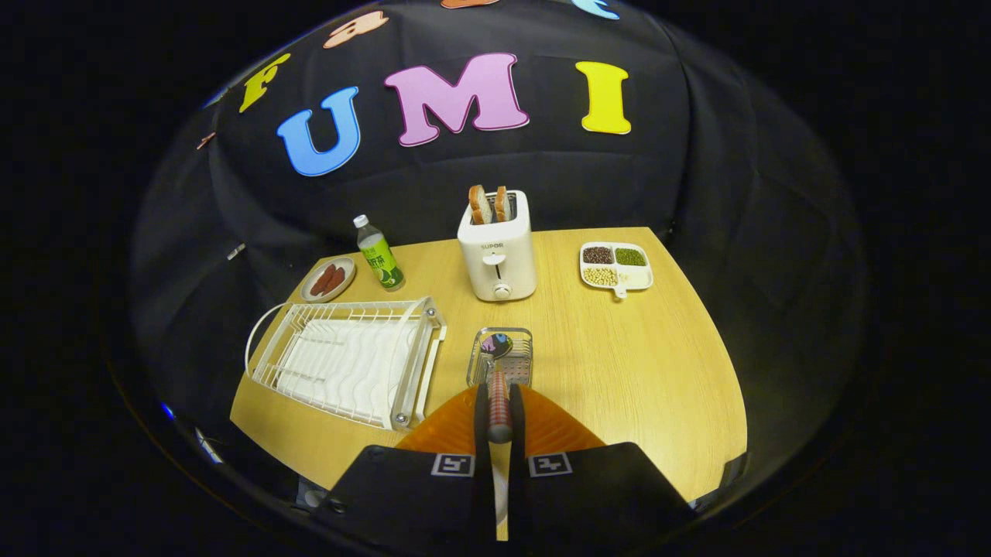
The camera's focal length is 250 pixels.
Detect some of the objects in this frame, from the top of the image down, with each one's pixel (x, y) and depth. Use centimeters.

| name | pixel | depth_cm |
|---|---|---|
| bread slice | [502, 206] | 40.3 |
| bread slice | [482, 213] | 41.6 |
| green plastic bottle | [372, 242] | 44.8 |
| white toaster | [499, 258] | 37.6 |
| white divided plate | [632, 278] | 43.2 |
| white dish rack | [368, 363] | 37.7 |

